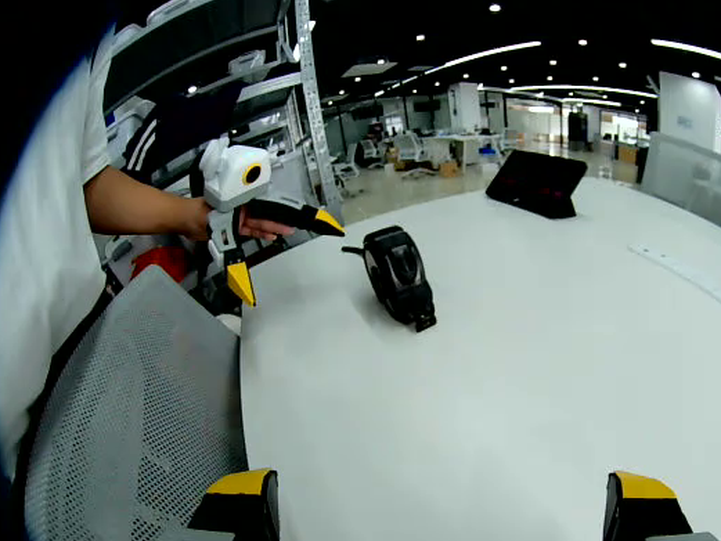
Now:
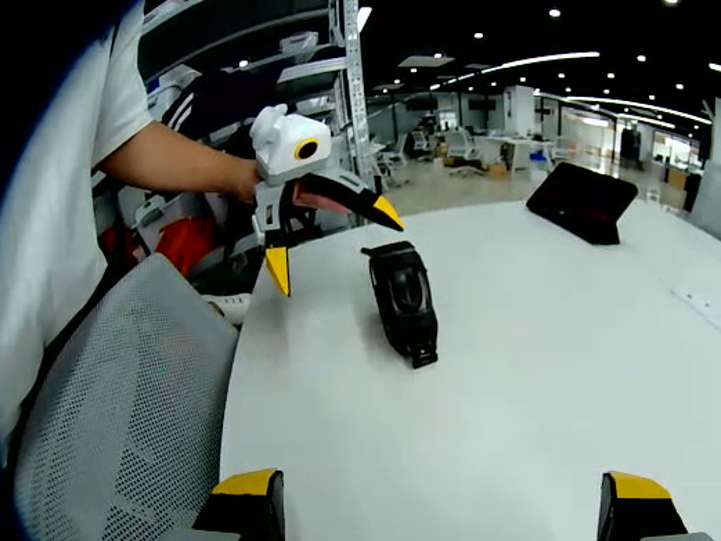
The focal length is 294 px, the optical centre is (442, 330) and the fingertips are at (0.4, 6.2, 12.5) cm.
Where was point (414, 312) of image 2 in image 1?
[411, 282]
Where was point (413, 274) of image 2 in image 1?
[408, 249]
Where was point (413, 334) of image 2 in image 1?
[412, 302]
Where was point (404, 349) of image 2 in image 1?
[406, 317]
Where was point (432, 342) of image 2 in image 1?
[430, 307]
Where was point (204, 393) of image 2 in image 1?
[215, 396]
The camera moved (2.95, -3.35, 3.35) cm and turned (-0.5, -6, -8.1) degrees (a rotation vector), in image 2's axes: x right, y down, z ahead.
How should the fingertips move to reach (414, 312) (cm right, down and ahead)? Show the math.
Match in image 1: (411, 282)
Lens distortion: small
With the camera's turn undone = (411, 282) rotated by (0.5, 6, 8.1) degrees = (449, 278)
Parallax in x = 449 − 414 = 35 px
Pixels from centre = 449 − 442 = 7 px
Depth = (focal length × move right − pixels from centre × move ahead) / parallax = (294 × 2.95 − 7 × 3.35) / 35 = (867.3 − 23.45) / 35 = 843.85 / 35 = 24.1 cm
Right of the camera = (x − centre x) × depth / focal length = (414 − 442) × 24.1 / 294 = -2.3 cm
Down from the camera = (y − centre y) × depth / focal length = (312 − 330) × 24.1 / 294 = -1.5 cm
From the fingertips = (right, down, depth) − fingertips = (-2.3, -1.5, 24.1) − (0.4, 6.2, 12.5) = (-2.7, -7.7, 11.6) cm
If I closed now, would that point be between the fingertips? no
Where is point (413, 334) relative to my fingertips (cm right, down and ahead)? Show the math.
Match in image 1: (412, 302)
Lens distortion: small
With the camera's turn undone = (412, 302) rotated by (0.5, 6, 8.1) degrees = (447, 298)
Parallax in y = 298 − 334 = -36 px
Pixels from centre = 298 − 330 = -32 px
Depth = (focal length × move down − pixels from centre × move ahead) / parallax = (294 × (-3.35) − (-32) × 3.35) / (-36) = (-984.9 − (-107.2)) / (-36) = -877.7 / (-36) = 24.4 cm
Right of the camera = (x − centre x) × depth / focal length = (413 − 442) × 24.4 / 294 = -2.4 cm
Down from the camera = (y − centre y) × depth / focal length = (334 − 330) × 24.4 / 294 = 0.3 cm
From the fingertips = (right, down, depth) − fingertips = (-2.4, 0.3, 24.4) − (0.4, 6.2, 12.5) = (-2.8, -5.9, 11.9) cm
If I closed now, would that point be between the fingertips? no
